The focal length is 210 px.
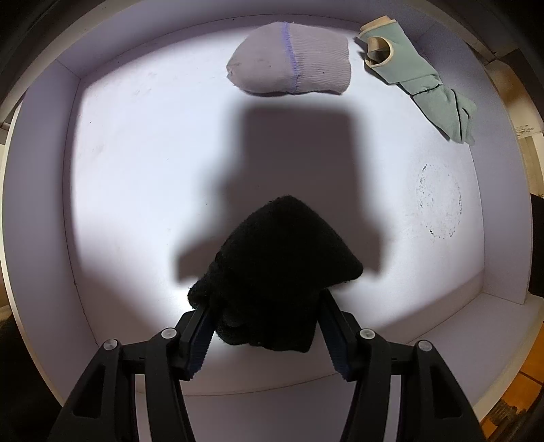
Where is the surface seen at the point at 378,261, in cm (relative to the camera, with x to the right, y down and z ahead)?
(7.0, 1.6, 11.8)

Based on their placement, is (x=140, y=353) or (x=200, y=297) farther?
(x=200, y=297)

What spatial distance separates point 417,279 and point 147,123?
218 millimetres

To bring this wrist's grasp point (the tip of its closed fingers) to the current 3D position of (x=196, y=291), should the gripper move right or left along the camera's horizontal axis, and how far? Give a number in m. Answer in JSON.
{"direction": "left", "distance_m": 0.037}

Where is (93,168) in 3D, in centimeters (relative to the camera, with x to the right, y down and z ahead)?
(-13.3, -5.1, 11.2)

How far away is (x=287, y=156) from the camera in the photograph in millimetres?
113

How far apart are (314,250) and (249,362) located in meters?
0.094

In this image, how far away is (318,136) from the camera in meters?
0.112

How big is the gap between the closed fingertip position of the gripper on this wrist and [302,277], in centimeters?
4.1

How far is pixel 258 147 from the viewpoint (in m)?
0.113

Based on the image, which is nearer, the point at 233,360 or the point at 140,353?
the point at 140,353

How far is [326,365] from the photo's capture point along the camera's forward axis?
0.127m

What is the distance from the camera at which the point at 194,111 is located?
110 millimetres

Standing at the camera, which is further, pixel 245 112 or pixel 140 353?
pixel 245 112

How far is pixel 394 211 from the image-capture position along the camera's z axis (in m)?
0.116

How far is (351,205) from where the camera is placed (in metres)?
0.115

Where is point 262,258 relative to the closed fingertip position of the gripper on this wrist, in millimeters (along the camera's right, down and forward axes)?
(-2, -24, -35)

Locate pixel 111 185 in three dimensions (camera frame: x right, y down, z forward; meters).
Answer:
(-0.109, -0.035, 0.113)

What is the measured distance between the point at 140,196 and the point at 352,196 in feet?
0.430

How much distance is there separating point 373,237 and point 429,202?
0.191 ft

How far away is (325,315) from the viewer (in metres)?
0.091

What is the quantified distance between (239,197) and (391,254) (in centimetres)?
10.1

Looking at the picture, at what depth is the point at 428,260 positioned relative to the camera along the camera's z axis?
0.387ft

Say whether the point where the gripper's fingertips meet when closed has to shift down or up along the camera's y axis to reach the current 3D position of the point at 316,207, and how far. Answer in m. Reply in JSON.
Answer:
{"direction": "up", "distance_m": 0.051}

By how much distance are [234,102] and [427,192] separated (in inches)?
5.75
